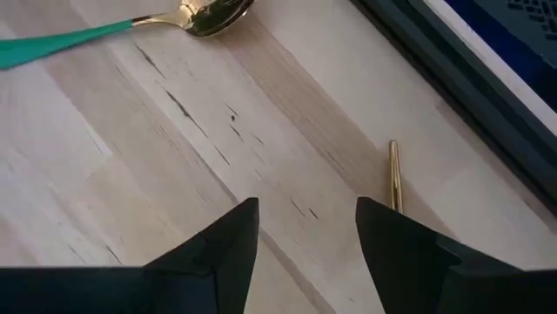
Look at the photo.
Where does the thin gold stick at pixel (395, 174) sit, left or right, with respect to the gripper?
right
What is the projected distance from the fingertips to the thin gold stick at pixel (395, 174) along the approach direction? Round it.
about 6 centimeters
